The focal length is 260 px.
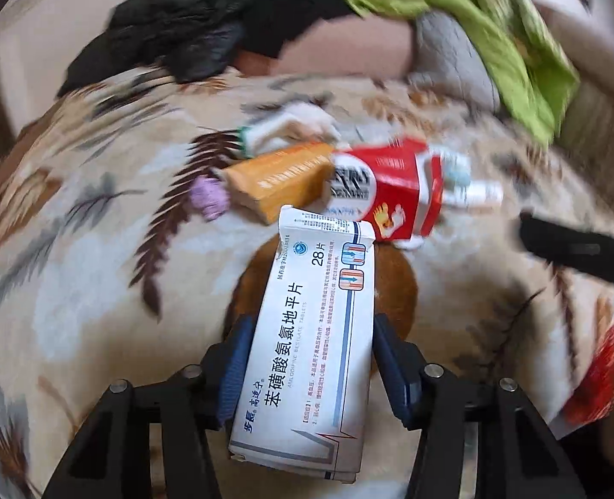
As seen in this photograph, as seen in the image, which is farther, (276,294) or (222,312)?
(222,312)

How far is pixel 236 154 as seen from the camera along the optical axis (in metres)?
0.252

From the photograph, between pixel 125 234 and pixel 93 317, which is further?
pixel 125 234

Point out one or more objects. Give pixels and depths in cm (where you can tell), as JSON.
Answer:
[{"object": "white medicine box", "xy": [315, 343], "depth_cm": 10.3}, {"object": "orange box", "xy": [281, 178], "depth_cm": 19.2}, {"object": "small purple wad", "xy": [210, 195], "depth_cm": 18.4}, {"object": "red carton", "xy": [394, 189], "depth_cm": 17.0}, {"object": "leaf-patterned blanket", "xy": [79, 266]}, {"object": "red mesh basket", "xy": [602, 360]}]

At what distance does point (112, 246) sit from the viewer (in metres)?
0.163

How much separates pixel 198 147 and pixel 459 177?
0.257 meters

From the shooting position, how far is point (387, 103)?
0.401m

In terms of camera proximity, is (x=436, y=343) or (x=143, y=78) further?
(x=143, y=78)

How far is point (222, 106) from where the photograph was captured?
33.4 cm

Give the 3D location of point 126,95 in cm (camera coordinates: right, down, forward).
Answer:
(-34.4, -29.0, 34.6)

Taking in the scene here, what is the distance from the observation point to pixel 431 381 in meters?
0.068

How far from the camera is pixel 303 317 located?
4.37 inches

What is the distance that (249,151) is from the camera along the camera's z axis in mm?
213

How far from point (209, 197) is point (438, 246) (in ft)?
0.598

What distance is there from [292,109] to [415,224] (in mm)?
157

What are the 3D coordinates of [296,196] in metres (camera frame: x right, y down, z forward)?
(-0.008, -0.041, 0.199)

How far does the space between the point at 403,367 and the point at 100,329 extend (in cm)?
16.9

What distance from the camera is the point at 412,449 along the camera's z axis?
0.336ft
